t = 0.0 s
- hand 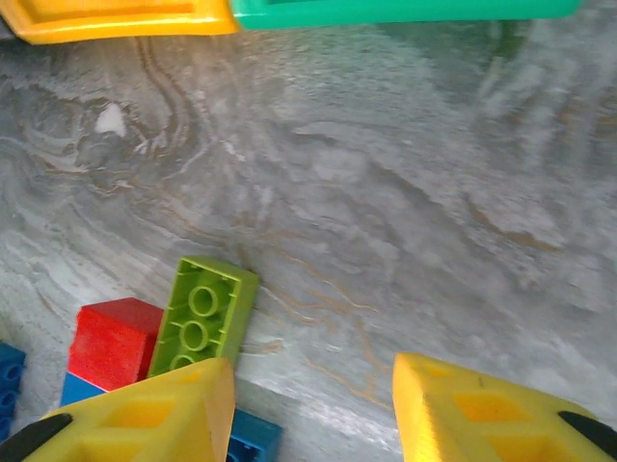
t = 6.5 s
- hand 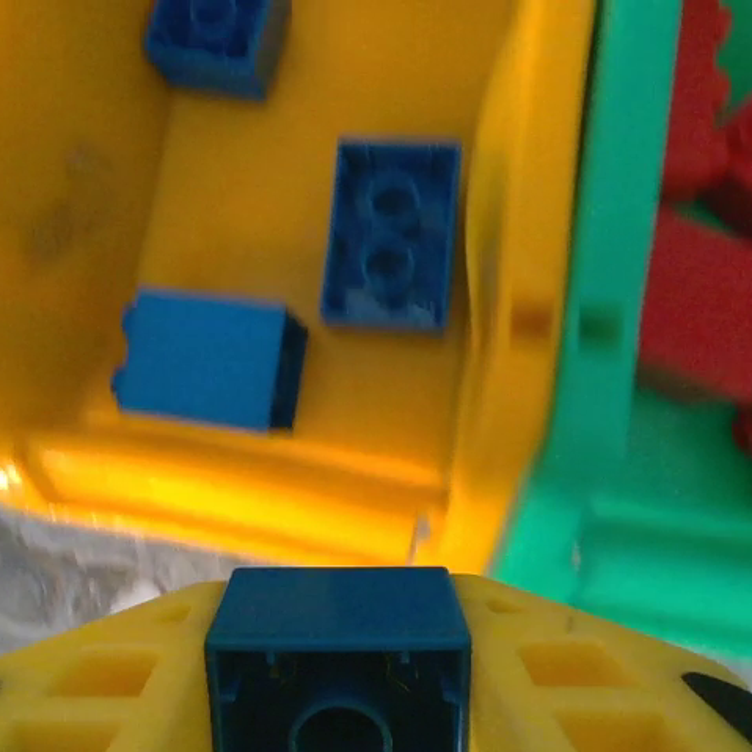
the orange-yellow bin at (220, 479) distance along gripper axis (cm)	4.3
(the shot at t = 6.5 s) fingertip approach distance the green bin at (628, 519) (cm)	3.2
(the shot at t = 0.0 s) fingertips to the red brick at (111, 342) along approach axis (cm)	5.9
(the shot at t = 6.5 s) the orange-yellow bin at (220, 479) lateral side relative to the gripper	left
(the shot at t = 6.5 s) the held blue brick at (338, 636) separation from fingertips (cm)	2.3
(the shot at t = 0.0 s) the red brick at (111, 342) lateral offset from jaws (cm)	left by 8.8
